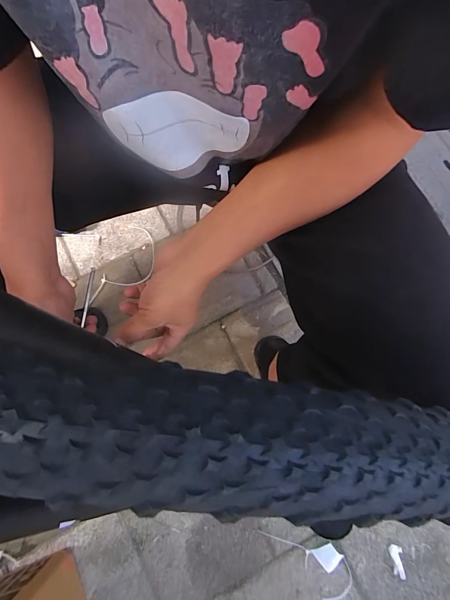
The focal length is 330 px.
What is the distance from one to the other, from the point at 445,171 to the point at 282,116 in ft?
2.855

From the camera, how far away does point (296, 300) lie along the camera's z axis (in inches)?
15.89

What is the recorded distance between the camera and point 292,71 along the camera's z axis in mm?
214

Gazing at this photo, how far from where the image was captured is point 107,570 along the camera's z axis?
0.672 m

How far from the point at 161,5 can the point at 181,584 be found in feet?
2.916

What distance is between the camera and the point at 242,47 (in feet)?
0.660

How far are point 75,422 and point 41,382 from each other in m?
0.020

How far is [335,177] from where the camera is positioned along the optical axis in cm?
30.3

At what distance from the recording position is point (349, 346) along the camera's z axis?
33.2 cm

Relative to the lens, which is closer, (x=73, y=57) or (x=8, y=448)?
(x=8, y=448)

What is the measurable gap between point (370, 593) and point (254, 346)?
540 millimetres

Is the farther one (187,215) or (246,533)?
(187,215)

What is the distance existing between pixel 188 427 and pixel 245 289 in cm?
73.2

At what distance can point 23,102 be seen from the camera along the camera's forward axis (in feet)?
1.046

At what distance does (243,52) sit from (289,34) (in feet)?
0.093

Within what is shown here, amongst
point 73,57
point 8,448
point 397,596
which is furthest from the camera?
point 397,596

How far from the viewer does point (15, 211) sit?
338 mm

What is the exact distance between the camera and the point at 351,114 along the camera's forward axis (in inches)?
10.80

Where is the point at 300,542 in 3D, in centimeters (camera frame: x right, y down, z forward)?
(15.6, 50.1, 67.8)

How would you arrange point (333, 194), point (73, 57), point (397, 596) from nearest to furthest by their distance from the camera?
1. point (73, 57)
2. point (333, 194)
3. point (397, 596)

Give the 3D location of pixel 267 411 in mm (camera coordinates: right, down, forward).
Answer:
(15, 40, 117)

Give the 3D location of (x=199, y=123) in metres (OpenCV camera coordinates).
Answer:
(-0.022, -0.156, 0.297)

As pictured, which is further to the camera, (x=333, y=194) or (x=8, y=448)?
(x=333, y=194)
